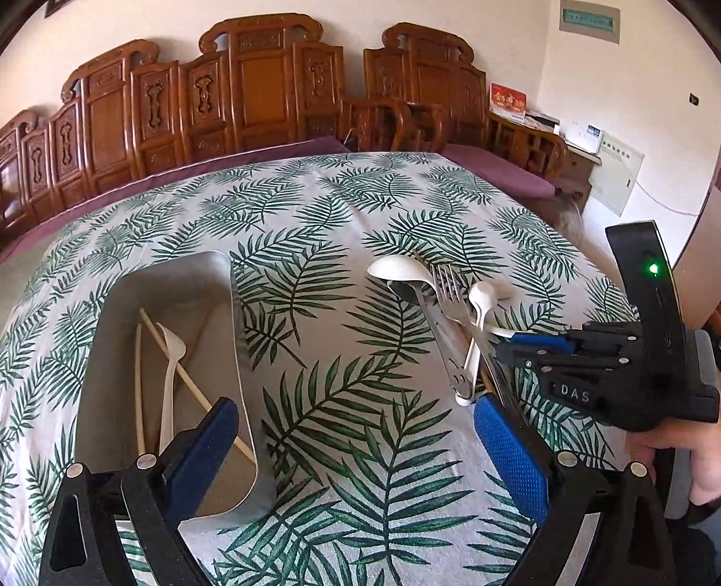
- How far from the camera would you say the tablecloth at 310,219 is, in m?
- 0.387 m.
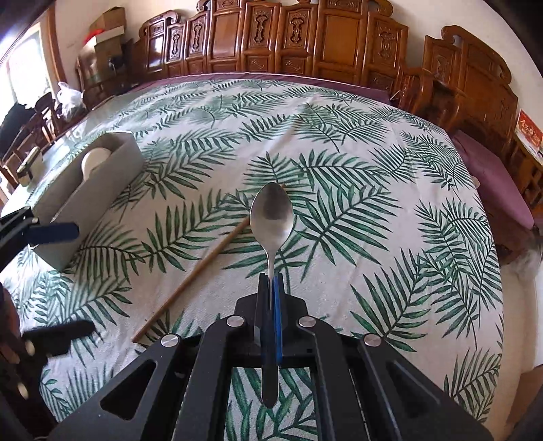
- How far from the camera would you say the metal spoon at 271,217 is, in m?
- 0.138 m.
